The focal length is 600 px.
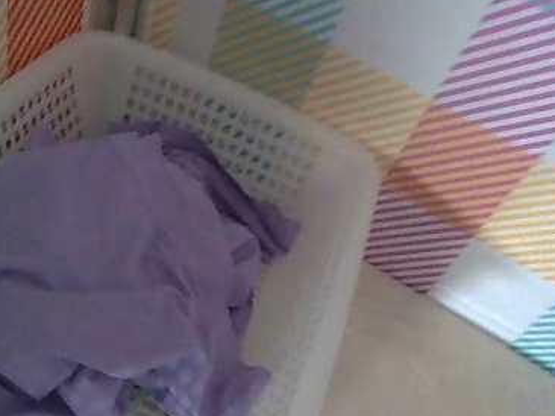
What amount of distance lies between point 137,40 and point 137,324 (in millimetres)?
277

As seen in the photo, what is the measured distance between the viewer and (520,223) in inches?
18.55

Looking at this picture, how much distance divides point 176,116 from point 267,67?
85mm

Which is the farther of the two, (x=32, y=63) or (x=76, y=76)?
(x=76, y=76)

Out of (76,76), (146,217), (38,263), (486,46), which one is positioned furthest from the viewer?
(76,76)

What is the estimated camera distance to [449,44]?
422mm

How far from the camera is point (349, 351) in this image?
1.534 feet

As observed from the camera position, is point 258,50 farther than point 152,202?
Yes

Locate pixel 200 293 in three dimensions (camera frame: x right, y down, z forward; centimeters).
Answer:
(-4.9, 5.5, 37.5)

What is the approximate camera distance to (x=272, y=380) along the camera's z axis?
0.347 metres

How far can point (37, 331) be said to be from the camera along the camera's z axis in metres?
0.303

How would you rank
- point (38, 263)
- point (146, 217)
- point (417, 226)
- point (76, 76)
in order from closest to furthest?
point (38, 263) → point (146, 217) → point (76, 76) → point (417, 226)

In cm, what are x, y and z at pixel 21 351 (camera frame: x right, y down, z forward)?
(-13.2, 7.4, 29.8)

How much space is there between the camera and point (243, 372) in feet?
1.184

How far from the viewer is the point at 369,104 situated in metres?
0.468

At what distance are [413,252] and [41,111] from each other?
0.323 metres

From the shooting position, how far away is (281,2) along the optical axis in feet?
1.484

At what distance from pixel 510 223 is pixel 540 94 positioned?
0.107m

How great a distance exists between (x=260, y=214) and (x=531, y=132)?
0.210 m

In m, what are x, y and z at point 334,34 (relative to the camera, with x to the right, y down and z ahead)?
(0.041, -0.127, 0.450)

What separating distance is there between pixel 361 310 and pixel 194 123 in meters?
0.209

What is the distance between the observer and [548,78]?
1.338ft

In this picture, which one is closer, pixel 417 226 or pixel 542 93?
pixel 542 93
